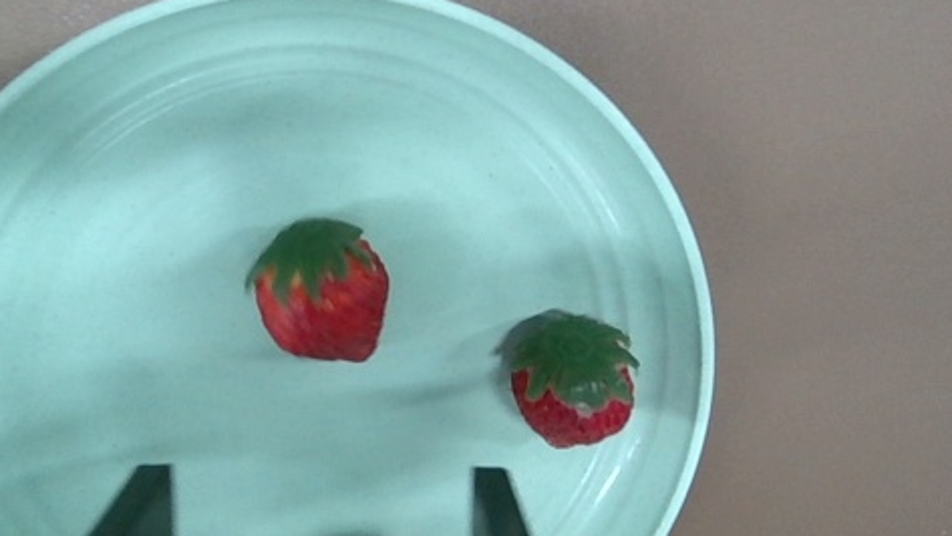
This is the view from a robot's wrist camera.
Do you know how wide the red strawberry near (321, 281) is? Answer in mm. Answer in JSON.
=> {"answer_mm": 30}
